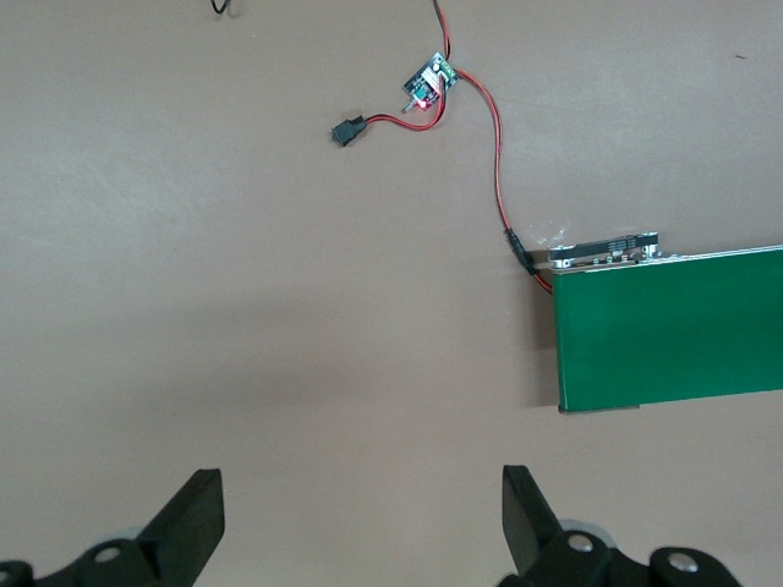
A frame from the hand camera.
does the small circuit board @ (x=422, y=86) fall within 0.7m of gripper tips
Yes or no?
Yes.
